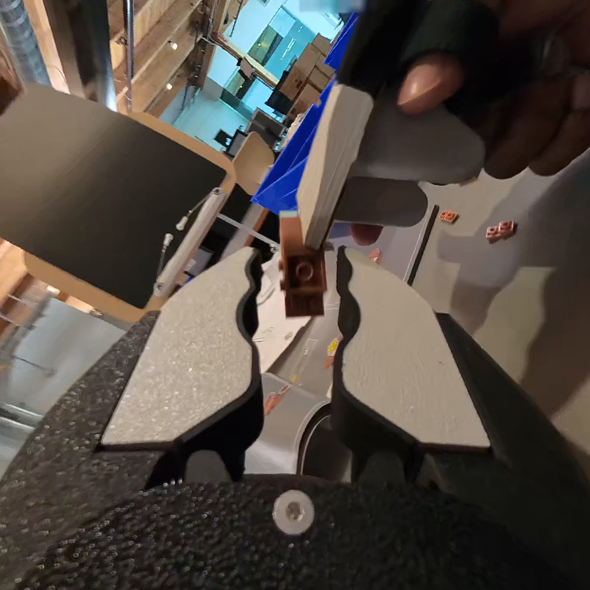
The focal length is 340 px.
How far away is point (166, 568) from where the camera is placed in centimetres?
4.6

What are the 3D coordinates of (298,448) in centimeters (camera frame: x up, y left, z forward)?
(-9.4, -0.2, 21.5)

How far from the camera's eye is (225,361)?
0.079 m

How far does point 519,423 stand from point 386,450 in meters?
0.026

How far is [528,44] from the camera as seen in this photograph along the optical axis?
13.1cm

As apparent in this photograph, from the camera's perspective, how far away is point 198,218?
584mm

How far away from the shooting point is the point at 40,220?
0.568m

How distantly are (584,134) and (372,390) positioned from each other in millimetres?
156

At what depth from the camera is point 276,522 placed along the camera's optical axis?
50 mm

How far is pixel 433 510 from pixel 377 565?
0.036ft

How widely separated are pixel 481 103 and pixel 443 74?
1.20 inches

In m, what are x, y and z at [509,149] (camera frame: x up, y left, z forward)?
(0.066, -0.097, 0.150)

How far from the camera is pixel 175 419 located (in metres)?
0.067

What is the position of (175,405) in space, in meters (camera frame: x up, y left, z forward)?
(-0.022, 0.024, 0.069)

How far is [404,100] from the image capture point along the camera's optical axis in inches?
4.53

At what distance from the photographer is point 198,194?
23.60 inches
